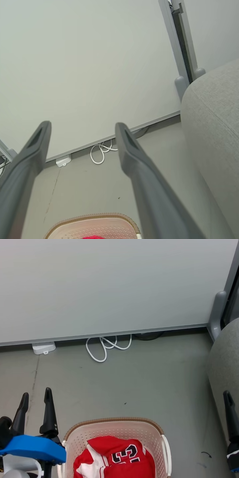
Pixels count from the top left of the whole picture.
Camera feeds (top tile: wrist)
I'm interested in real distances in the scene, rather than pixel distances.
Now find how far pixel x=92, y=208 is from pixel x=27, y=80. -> 61.7 centimetres
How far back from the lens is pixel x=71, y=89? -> 70.8 centimetres
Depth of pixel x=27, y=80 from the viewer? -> 66.0 centimetres
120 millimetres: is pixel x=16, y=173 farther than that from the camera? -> nope
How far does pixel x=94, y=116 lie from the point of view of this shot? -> 79.7 centimetres
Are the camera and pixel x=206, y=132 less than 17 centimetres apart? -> nope
